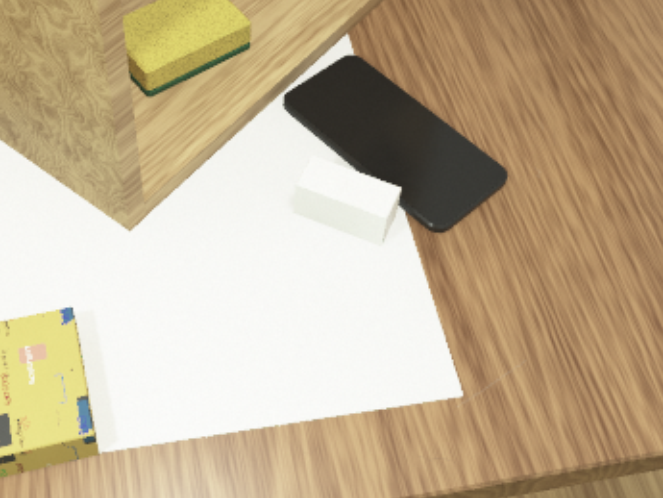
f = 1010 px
Between the sponge at 183,37 and the box at 346,200, the distance is 17.7 cm.
Of the spot at 54,406 and the box at 346,200, the one farther from the camera is the box at 346,200.
The spot at 145,193 and the spot at 298,12 are 20.9 cm apart.
Looking through the camera, the spot at 314,329 is about 63.9 cm away.
Between the spot at 298,12 and the spot at 383,224, the more distant from the lens is the spot at 298,12.
The distance from the camera to the sponge at 183,37 is 71.6 cm.
